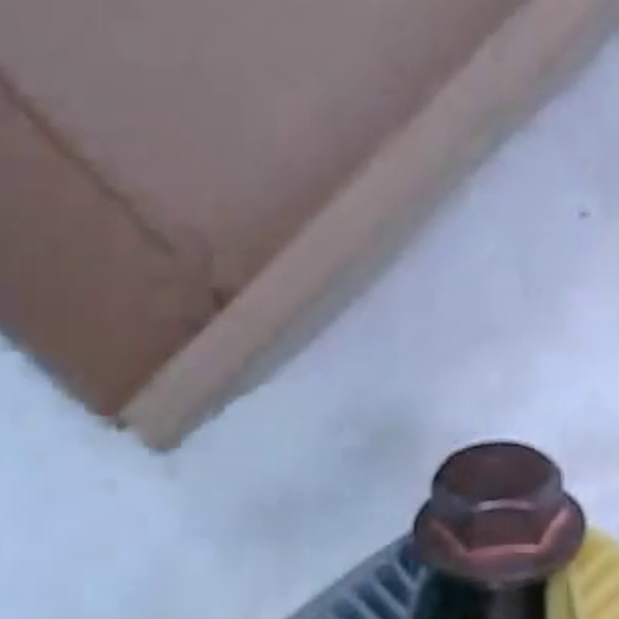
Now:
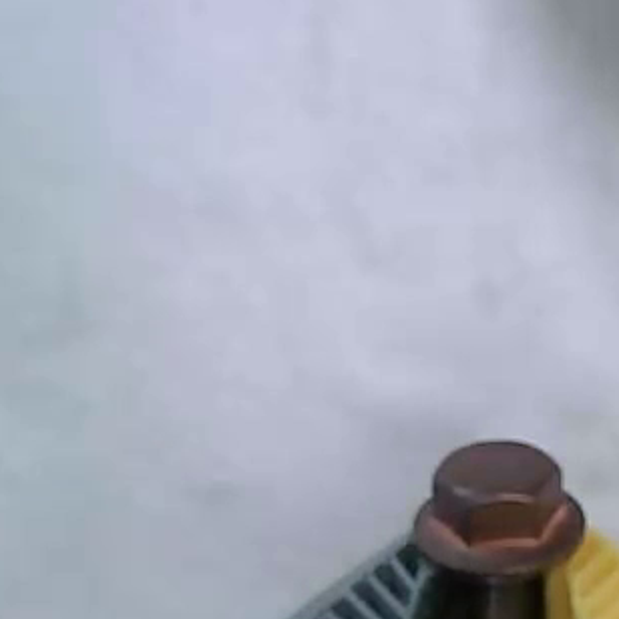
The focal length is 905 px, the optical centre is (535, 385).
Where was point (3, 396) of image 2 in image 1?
out of view
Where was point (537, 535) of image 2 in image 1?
moved
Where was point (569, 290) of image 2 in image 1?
[219, 488]
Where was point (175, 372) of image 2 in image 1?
out of view
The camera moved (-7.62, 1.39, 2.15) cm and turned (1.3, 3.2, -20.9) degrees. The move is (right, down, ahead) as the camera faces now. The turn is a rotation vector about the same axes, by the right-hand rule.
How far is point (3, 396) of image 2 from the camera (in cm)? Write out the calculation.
In image 1: out of view, so can't triangulate
Estimated depth: about 15.9 cm
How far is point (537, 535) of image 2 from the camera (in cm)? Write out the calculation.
In image 1: it moved, so can't triangulate
Estimated depth: about 11.3 cm
